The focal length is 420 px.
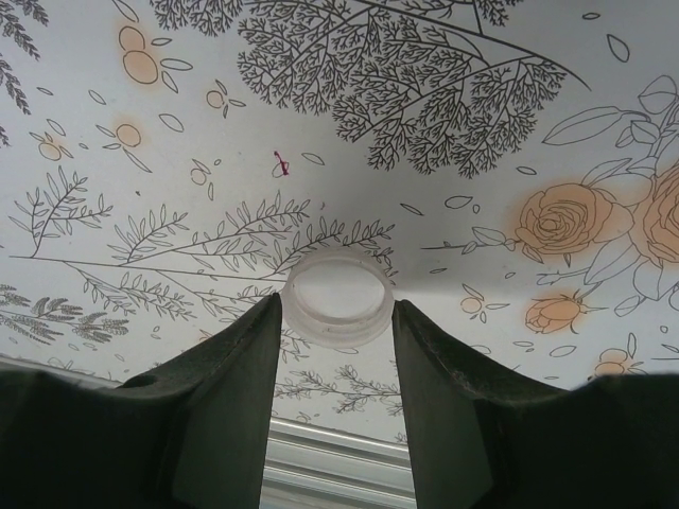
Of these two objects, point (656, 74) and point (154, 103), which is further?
point (154, 103)

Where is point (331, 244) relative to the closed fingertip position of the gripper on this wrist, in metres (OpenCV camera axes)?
(-0.002, -0.022, 0.004)

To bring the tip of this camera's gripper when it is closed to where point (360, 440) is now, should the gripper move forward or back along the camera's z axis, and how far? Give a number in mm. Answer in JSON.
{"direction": "forward", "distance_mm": 67}

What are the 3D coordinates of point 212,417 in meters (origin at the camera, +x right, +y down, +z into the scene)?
(-0.022, 0.028, 0.069)

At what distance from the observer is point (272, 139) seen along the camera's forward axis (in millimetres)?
135

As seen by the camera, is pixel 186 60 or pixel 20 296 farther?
pixel 20 296

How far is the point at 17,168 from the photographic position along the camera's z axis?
15.6cm

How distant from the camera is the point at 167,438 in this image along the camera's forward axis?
53mm

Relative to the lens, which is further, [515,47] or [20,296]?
[20,296]

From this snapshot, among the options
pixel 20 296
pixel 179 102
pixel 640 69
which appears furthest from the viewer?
pixel 20 296

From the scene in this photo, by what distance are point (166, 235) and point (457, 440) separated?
0.135 m

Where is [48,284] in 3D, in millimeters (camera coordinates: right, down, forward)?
(-134, 15, 189)

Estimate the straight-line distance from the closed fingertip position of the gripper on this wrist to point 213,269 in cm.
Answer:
5.5

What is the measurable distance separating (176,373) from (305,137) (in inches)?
3.26

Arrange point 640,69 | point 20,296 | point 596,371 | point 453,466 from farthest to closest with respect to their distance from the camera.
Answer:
1. point 20,296
2. point 596,371
3. point 640,69
4. point 453,466

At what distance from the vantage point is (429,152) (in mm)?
129

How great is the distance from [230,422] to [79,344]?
0.169 metres

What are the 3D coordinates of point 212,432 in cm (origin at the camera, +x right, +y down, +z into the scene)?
(-2.2, 3.0, 7.0)

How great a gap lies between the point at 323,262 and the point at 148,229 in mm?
70

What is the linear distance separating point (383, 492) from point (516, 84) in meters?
0.227

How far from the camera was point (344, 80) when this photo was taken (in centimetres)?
12.2

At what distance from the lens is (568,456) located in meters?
0.041

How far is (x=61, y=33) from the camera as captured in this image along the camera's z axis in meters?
0.126

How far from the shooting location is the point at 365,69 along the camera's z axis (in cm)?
11.9

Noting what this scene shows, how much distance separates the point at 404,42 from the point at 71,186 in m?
0.131

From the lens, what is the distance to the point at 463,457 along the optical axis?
0.211 feet

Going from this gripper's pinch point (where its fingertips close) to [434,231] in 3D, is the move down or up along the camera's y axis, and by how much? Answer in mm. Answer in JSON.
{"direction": "up", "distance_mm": 26}
